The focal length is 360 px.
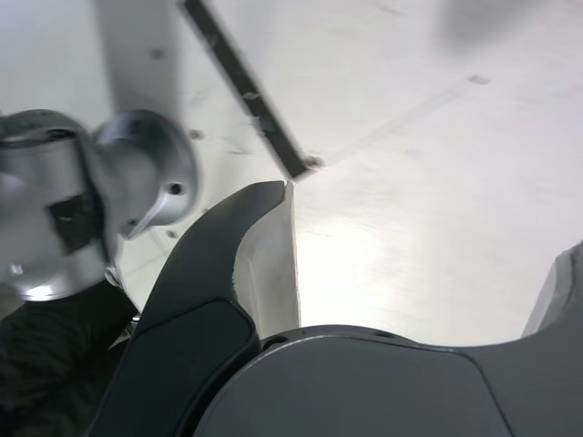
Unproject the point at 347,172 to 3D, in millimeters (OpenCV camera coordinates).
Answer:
(41, -32, 247)

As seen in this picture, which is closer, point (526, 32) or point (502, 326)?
point (526, 32)

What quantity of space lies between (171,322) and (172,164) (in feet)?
0.800

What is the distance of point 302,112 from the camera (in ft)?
0.799

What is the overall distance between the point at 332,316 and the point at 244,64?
0.694 feet

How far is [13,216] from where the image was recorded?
20.1cm

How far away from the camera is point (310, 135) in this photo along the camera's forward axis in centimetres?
24.8

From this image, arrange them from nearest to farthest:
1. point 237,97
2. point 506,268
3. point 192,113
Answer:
point 506,268, point 237,97, point 192,113

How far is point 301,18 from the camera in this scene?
220 mm

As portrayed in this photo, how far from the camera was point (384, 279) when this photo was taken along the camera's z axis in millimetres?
268

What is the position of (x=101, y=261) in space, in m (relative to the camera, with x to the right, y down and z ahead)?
(-0.132, 0.030, 0.250)

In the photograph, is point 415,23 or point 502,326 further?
point 502,326

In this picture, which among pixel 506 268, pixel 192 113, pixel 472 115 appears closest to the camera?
pixel 472 115

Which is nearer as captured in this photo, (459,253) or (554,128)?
(554,128)

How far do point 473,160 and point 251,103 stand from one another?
15.2 cm

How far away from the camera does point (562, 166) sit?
0.192m

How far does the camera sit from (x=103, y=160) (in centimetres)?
25.3

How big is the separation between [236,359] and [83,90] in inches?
13.71

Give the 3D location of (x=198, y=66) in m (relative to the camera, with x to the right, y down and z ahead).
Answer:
(-0.068, -0.114, 0.264)

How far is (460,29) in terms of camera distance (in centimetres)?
18.7

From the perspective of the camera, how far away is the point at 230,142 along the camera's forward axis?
0.278 meters

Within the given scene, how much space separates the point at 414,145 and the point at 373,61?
0.056 meters

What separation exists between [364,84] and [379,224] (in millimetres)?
95
